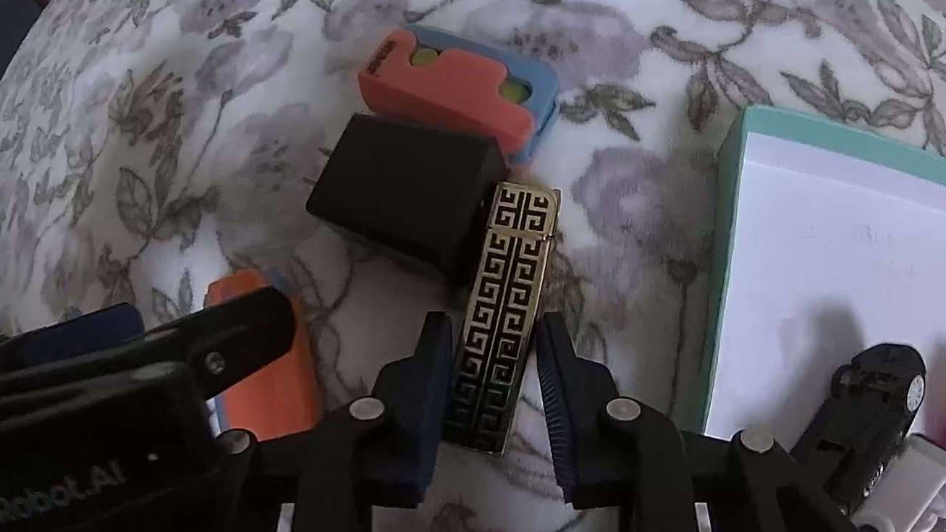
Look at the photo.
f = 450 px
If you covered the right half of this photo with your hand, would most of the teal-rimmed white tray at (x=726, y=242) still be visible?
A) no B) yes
A
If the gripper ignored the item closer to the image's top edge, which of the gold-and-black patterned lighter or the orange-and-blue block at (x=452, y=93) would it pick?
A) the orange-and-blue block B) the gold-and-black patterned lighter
B
